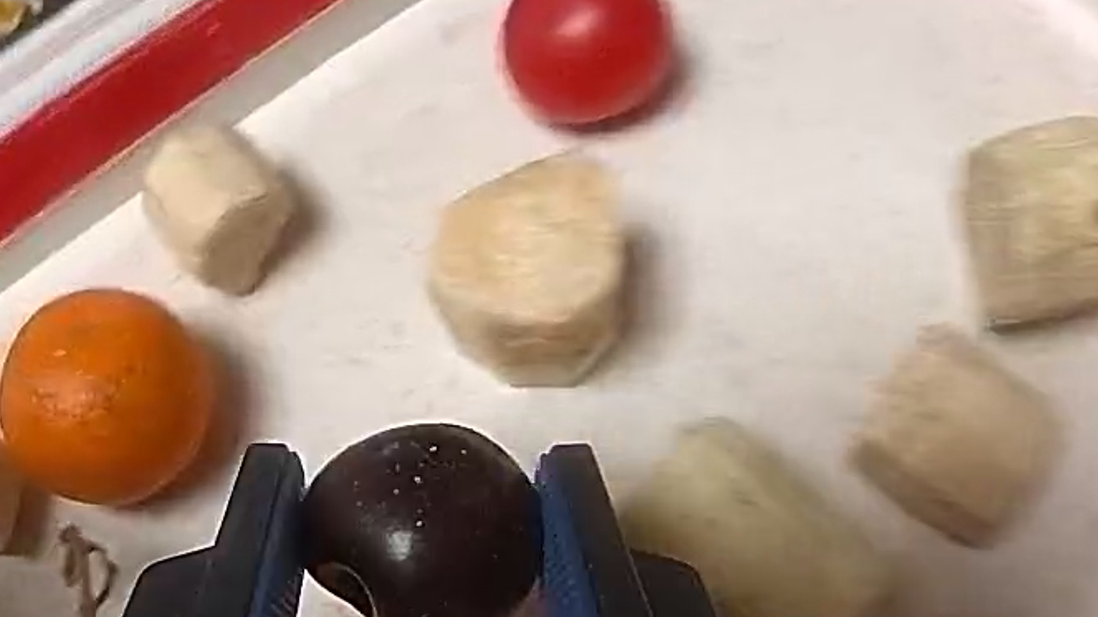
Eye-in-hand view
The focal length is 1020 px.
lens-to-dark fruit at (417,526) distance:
10.5 cm
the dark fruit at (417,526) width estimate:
2.7 cm
